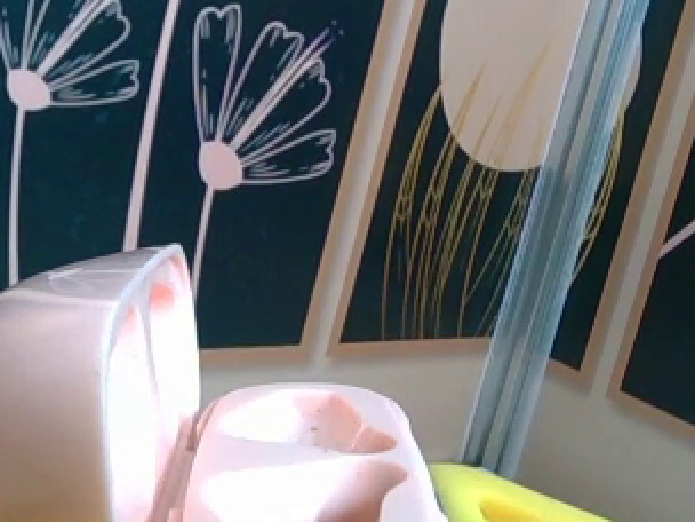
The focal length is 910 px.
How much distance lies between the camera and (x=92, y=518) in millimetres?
68

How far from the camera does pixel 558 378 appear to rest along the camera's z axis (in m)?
0.892

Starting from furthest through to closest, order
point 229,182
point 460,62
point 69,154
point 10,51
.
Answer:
point 460,62 > point 229,182 > point 69,154 > point 10,51

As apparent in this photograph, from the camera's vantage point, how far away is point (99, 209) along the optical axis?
56.2 centimetres

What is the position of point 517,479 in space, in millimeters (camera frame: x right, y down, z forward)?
(167, 213, 921)

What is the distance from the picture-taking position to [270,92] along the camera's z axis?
62.4 centimetres

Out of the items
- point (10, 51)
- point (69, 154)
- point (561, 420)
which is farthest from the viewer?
point (561, 420)

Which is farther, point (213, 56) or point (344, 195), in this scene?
point (344, 195)

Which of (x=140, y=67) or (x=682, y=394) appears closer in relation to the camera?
(x=140, y=67)

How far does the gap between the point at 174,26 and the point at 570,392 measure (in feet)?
1.741

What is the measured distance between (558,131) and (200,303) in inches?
15.92

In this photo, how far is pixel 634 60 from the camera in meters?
0.838

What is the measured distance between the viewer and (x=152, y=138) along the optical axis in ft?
1.876

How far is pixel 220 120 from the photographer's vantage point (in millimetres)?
603

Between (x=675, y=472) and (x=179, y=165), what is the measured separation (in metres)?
0.510

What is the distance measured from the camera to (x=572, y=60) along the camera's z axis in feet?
2.786

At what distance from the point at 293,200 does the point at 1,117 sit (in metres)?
0.234

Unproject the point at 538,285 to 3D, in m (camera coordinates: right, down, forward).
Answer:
(0.182, 0.022, 0.884)

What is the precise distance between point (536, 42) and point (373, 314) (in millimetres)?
284

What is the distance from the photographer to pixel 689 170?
2.633ft

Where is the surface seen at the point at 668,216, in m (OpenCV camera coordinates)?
(0.284, -0.041, 0.816)

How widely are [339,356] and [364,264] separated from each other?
7.9 cm
